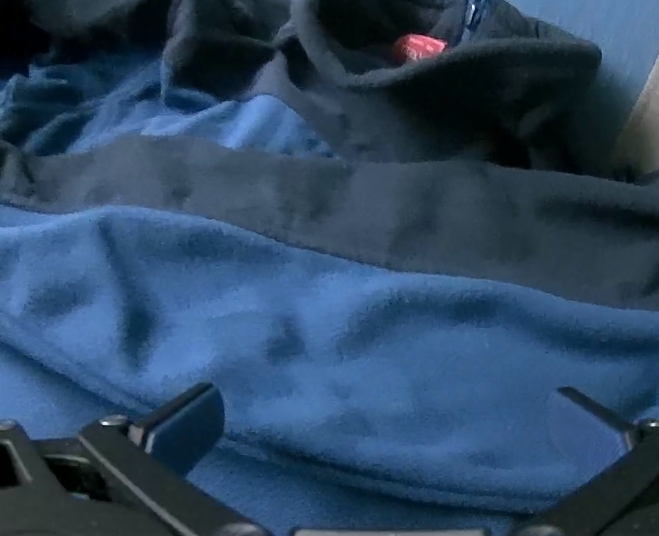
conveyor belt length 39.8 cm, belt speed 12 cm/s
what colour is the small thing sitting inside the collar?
Red, with some pale markings
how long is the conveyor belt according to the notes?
The conveyor belt is 39.8 cm long.
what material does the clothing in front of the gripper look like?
It looks like a soft fleece fabric.
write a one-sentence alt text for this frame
A robot gripper's open fingers in front of a rumpled two-tone fleece garment.
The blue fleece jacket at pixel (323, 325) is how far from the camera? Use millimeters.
207
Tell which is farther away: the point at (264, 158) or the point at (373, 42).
point at (373, 42)
